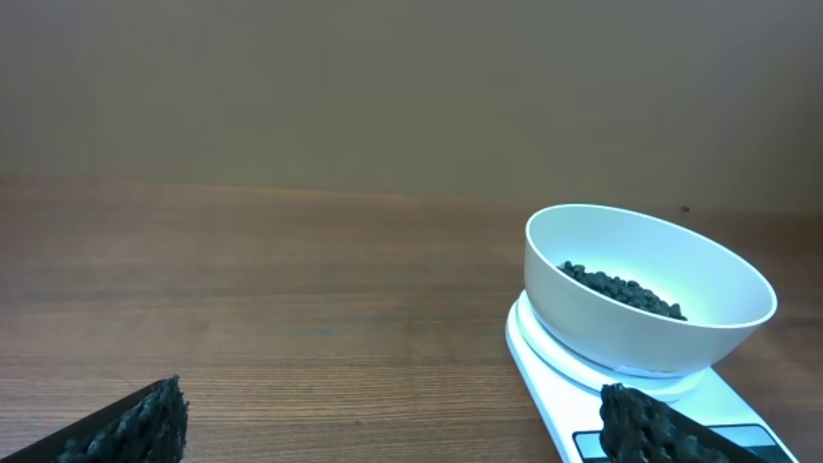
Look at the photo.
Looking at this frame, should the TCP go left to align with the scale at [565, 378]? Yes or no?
No.
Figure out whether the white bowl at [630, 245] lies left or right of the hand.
Looks like right.
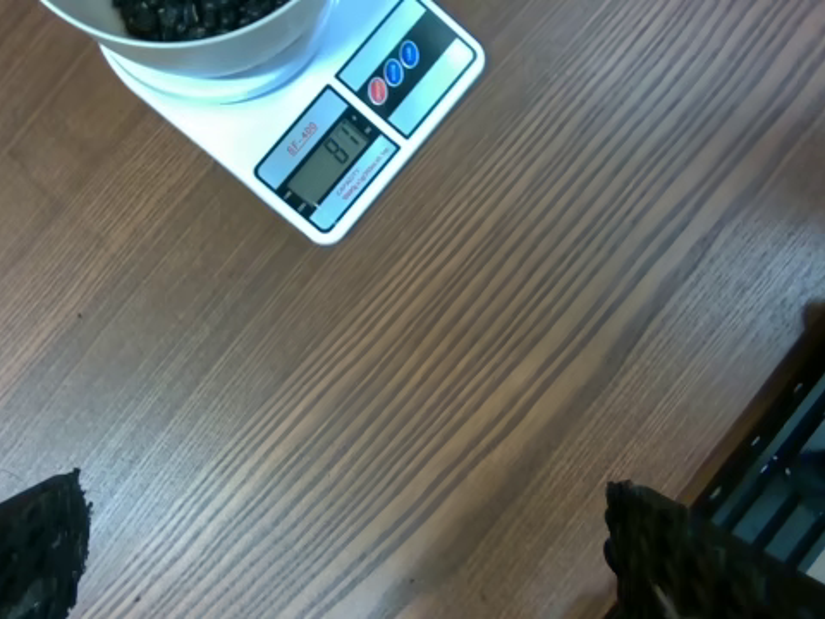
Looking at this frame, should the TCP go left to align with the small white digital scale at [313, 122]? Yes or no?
Yes.
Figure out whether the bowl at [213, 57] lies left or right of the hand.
Looks like left.
